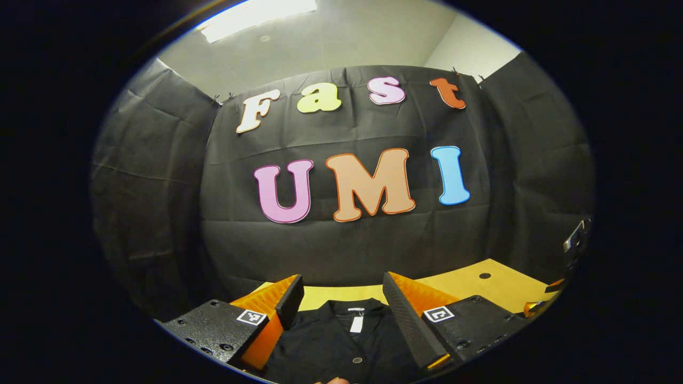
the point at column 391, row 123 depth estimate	684 millimeters
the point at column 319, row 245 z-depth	674 millimeters
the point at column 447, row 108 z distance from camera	638 millimeters
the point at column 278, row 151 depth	741 millimeters
